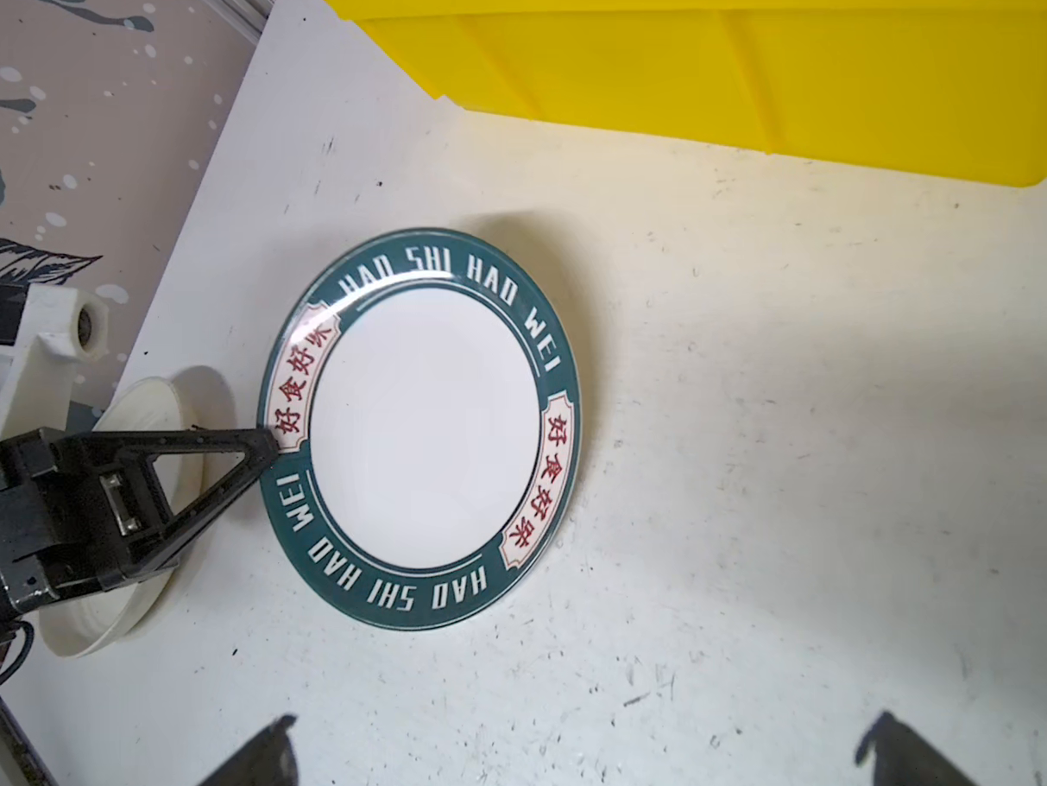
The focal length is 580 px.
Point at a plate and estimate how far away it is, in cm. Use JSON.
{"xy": [419, 383], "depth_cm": 31.2}
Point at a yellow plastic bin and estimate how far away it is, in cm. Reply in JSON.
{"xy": [896, 38], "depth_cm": 16.2}
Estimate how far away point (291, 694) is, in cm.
31.6
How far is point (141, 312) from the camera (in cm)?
64.0
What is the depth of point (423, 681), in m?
0.272
